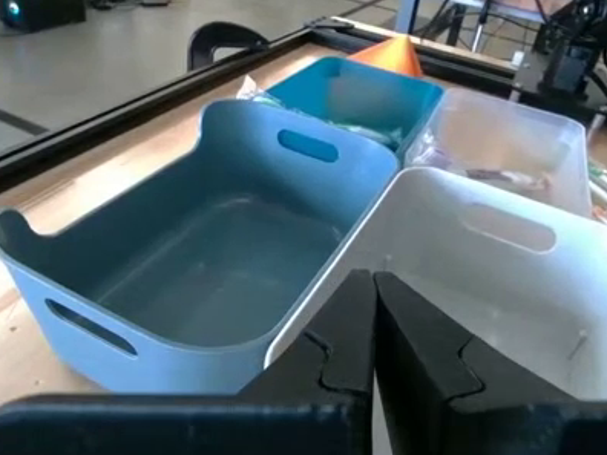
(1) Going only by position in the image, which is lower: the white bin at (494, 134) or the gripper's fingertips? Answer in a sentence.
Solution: The gripper's fingertips are lower in the image.
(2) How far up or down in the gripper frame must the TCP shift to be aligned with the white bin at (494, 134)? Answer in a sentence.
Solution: The up/down move of the end effector in its own frame that lines it up with the white bin at (494, 134) is 1.4 inches down.
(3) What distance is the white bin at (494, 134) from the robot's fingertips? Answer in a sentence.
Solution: The gap between the jaw tips and the white bin at (494, 134) is about 16.7 inches.
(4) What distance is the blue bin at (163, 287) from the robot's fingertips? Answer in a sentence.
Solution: The gap between the jaw tips and the blue bin at (163, 287) is about 8.7 inches.
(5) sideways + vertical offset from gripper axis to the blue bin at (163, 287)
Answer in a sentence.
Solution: The alignment correction needed for the blue bin at (163, 287) in the end effector's frame is 4.3 inches left and 3.5 inches down.
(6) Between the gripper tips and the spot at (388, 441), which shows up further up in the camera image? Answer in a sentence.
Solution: The gripper tips are further up in the camera image.
